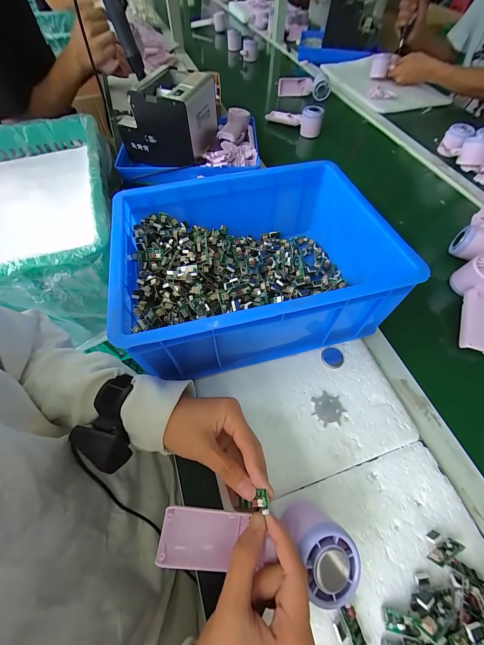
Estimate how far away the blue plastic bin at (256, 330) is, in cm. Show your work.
Edge pixels: (106, 320), (429, 269)
True size ≈ 46.8 cm
Apparent size = √((429 − 106)² + (320 − 269)²) = 327 px
Focal length ≈ 250 px
Distance from the camera = focal length × true size ÷ apparent size = 250 × 46.8 ÷ 327 = 35.8 cm
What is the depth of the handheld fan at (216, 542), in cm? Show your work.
Edge pixels: (163, 517), (360, 568)
True size ≈ 18.1 cm
Apparent size = √((360 − 163)² + (568 − 517)²) = 203 px
Distance from the camera = focal length × true size ÷ apparent size = 250 × 18.1 ÷ 203 = 22.3 cm
